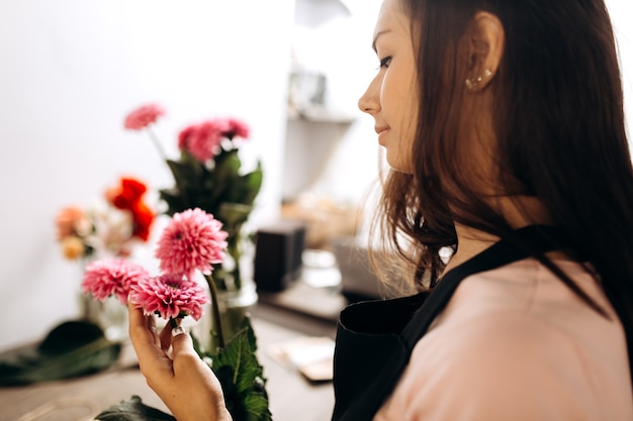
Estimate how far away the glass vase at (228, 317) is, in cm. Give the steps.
Edge pixels: (193, 338), (254, 285)
Actual size: about 14.6 cm
Apparent size = sqrt((254 - 193)^2 + (338 - 285)^2) = 81 px
Focal length: about 440 px
Depth = focal length * actual size / apparent size = 440 * 14.6 / 81 = 79.3 cm
